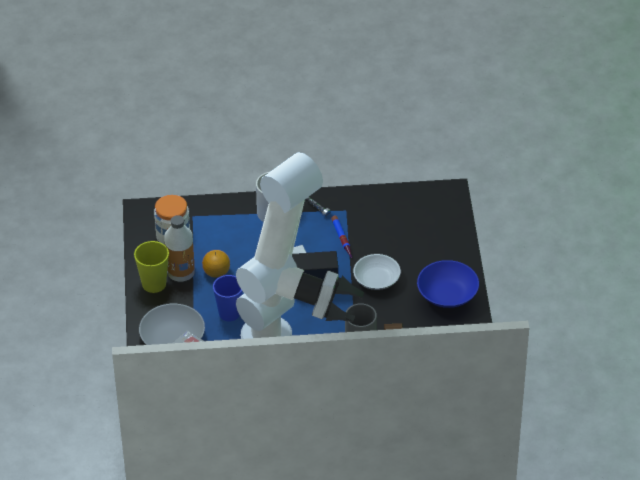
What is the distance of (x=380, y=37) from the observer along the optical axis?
22.582 feet

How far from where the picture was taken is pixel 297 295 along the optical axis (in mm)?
4835

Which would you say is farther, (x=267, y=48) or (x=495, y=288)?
(x=267, y=48)

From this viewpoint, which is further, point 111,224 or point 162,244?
point 111,224

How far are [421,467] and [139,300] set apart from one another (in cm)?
78.3

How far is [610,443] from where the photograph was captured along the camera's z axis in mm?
5809

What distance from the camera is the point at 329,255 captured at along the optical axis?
17.393 ft

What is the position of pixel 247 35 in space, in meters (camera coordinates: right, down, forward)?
(-0.216, -0.609, 6.894)

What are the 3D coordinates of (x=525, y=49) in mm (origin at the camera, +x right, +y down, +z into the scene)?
(607, -563, 6841)

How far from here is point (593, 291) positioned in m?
6.167

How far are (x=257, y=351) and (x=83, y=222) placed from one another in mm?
1739

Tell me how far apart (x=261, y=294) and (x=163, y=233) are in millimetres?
651

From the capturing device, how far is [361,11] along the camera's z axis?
6.966m

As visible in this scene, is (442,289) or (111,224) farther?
(111,224)

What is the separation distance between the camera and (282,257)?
15.790ft

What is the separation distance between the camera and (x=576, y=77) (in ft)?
22.159

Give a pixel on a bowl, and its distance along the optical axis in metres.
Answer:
(448,283), 5.351 metres

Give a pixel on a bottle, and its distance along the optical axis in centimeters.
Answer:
[179,250], 529.1 centimeters

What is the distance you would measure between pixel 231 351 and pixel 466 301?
29.76 inches
